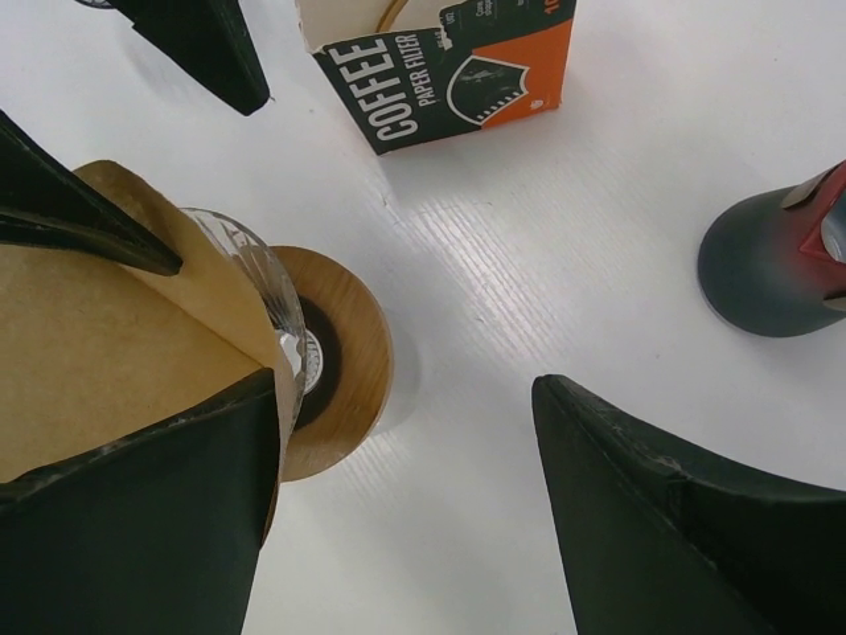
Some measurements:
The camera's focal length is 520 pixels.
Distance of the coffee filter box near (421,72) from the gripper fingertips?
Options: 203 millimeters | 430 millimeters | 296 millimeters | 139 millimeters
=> 203 millimeters
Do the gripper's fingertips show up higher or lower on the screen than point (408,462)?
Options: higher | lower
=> higher
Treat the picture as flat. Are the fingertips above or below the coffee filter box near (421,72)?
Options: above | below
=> below
